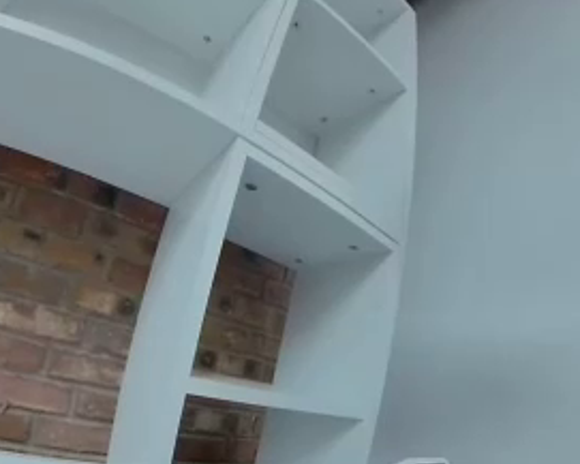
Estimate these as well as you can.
How far from the camera would you say pixel column 71, row 135 is? A rough figure will do.
=> 0.38 m
Can you tell if pixel column 144, row 353 is more than 0.8 m away from the camera?
=> no
How far into the scene is pixel column 234, row 75, counting from the camera? A rough figure will do.
=> 0.45 m
Please report how much more distance separates the camera from pixel column 480, row 424 than from pixel column 174, row 122. A rough figure will do.
=> 0.18 m
I need to know: is pixel column 112, row 450 over 0.2 m from the camera?
=> yes
What's the 3D distance pixel column 144, row 353 to pixel column 174, row 122? A rough figure will do.
=> 0.27 m
Q: distance between pixel column 71, row 135 and pixel column 185, row 180? A rough figure will do.
=> 0.16 m
What is the depth value of pixel column 185, row 180? A rough figure will do.
=> 0.45 m
